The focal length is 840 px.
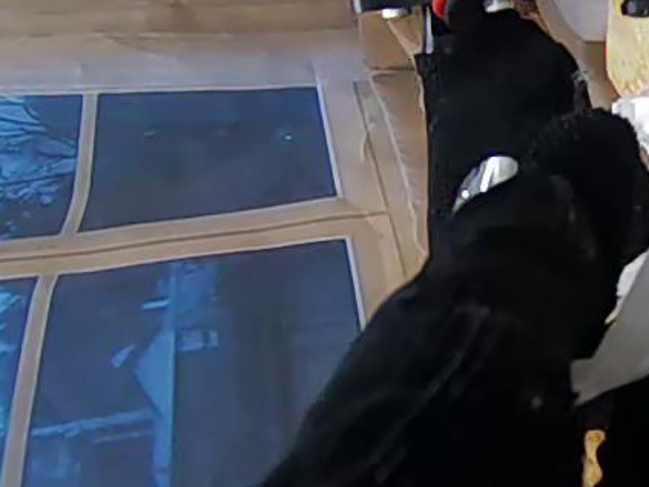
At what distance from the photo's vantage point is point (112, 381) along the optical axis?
2.137 feet

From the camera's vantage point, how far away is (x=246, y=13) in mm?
1100

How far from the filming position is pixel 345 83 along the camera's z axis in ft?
3.193

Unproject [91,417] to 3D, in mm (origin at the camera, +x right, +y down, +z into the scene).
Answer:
(-146, 115, 628)

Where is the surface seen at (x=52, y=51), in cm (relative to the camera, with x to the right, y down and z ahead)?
(-28.3, -21.2, 104.8)

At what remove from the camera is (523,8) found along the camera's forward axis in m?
0.272

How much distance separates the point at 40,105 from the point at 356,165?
0.340m

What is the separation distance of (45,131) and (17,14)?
24.0 cm

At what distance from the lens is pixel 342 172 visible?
2.738 feet

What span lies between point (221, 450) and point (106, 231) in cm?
27.2

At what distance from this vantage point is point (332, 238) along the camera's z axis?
750 millimetres

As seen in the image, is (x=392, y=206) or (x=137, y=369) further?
(x=392, y=206)

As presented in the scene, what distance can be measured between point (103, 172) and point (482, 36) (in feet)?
2.143

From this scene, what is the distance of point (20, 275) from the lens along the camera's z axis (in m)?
0.743

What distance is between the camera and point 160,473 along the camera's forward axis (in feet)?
1.922

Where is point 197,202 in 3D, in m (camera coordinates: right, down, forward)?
(-0.106, -0.038, 0.823)

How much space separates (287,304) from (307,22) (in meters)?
0.498

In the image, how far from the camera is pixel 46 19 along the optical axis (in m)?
1.096

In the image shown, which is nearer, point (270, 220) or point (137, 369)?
point (137, 369)

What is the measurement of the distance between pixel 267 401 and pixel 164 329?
0.360ft
